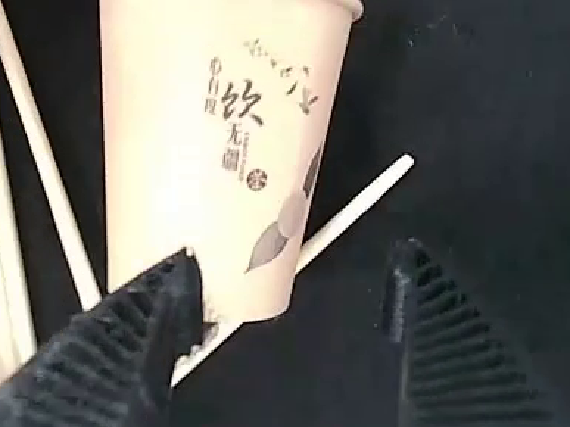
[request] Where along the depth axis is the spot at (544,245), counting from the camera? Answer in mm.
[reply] approx. 226 mm
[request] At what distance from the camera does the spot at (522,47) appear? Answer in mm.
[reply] approx. 221 mm
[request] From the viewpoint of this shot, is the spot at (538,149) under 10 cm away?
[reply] no
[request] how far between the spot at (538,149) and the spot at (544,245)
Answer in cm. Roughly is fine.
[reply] approx. 3 cm
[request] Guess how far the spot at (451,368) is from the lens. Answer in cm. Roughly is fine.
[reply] approx. 10 cm
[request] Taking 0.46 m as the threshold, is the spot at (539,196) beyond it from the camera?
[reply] no
